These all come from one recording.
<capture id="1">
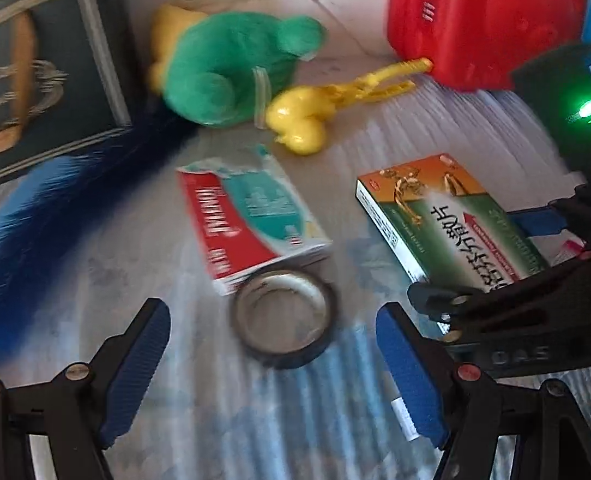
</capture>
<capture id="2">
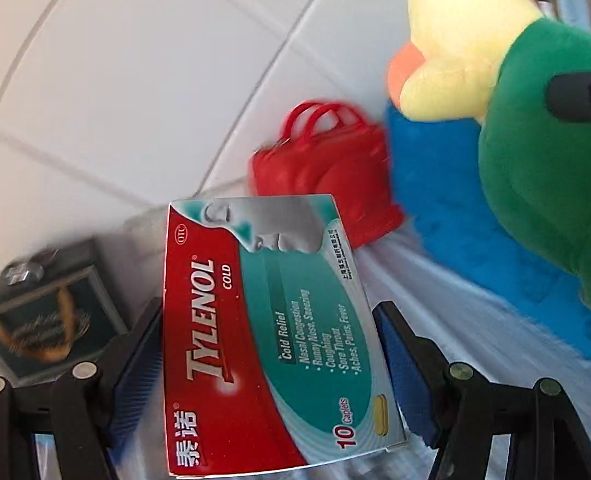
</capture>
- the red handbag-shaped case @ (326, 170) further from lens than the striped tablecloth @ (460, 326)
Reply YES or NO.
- YES
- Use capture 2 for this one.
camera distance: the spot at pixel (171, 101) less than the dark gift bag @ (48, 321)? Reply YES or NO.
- NO
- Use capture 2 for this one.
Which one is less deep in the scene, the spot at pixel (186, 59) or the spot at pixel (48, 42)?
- the spot at pixel (48, 42)
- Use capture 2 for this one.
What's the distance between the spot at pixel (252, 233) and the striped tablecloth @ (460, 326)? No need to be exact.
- roughly 44 centimeters
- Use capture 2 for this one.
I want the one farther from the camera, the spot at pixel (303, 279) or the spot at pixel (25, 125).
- the spot at pixel (25, 125)
